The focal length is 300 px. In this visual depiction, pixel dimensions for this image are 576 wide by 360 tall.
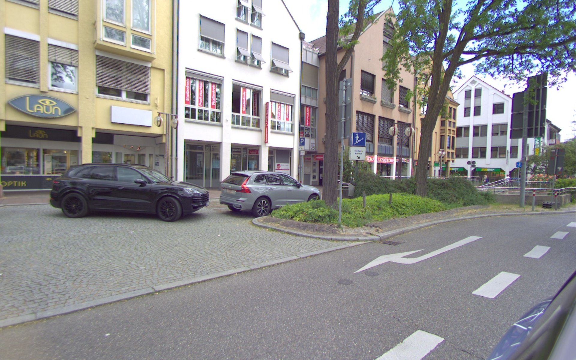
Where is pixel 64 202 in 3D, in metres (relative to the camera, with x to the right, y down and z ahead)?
(-6.84, 0.77, 9.28)

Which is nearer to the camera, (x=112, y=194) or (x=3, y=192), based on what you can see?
(x=112, y=194)

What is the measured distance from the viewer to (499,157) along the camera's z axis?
45744 mm

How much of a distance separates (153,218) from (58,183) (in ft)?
9.76

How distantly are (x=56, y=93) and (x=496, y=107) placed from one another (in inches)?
2142

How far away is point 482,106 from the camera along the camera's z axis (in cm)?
4726

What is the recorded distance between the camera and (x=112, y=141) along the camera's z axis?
1718 centimetres

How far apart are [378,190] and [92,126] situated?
14.4 metres

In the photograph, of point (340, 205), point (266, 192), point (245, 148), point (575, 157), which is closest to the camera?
point (340, 205)

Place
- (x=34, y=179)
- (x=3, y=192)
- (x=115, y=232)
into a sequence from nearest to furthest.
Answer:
(x=115, y=232) → (x=3, y=192) → (x=34, y=179)

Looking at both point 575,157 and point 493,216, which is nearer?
point 493,216

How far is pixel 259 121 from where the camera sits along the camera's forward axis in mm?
21269

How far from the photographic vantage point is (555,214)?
1235cm

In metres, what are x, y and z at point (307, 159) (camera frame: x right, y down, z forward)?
(2.19, -1.51, 27.77)

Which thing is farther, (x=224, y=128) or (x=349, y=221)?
(x=224, y=128)

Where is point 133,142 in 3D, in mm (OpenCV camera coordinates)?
(-9075, -1994, 17910)

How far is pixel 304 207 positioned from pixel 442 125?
32.1 meters

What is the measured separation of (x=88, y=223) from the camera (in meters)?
8.50

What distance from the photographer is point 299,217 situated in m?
8.74

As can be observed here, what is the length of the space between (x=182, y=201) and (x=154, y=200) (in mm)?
863

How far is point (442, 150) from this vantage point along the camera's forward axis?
3016cm

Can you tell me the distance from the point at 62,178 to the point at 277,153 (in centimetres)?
1756

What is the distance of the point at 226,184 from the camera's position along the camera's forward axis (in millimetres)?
11066
